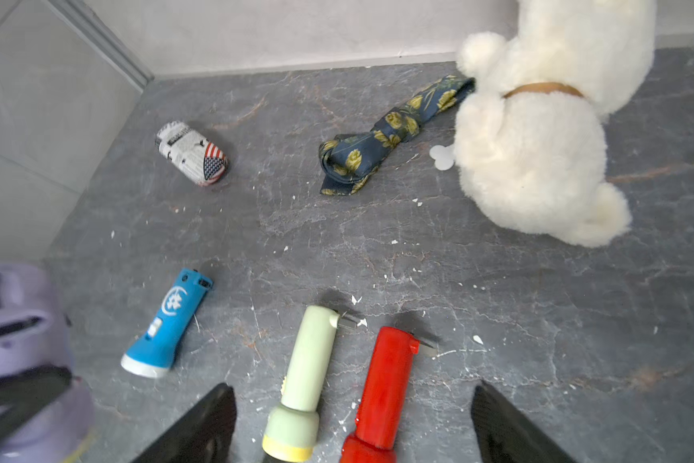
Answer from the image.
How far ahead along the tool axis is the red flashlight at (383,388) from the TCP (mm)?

Something like 88 mm.

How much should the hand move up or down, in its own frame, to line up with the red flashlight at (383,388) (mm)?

The up/down move of the end effector in its own frame that lines it up with the red flashlight at (383,388) is 115 mm down.

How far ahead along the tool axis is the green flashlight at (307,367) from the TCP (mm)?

Something like 112 mm.

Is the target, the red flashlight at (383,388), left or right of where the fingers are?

Right, no doubt.

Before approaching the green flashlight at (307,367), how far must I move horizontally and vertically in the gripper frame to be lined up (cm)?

The gripper should go 4.8 cm left and 12.1 cm down.

